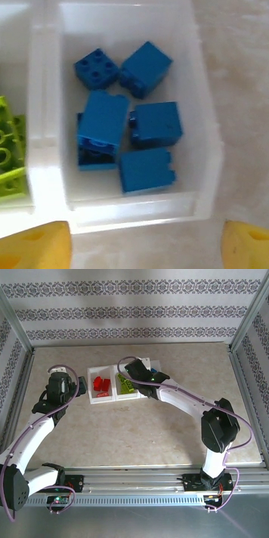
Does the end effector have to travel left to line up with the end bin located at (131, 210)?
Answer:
Yes
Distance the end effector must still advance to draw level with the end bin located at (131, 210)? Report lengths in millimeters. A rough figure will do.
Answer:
Approximately 103mm
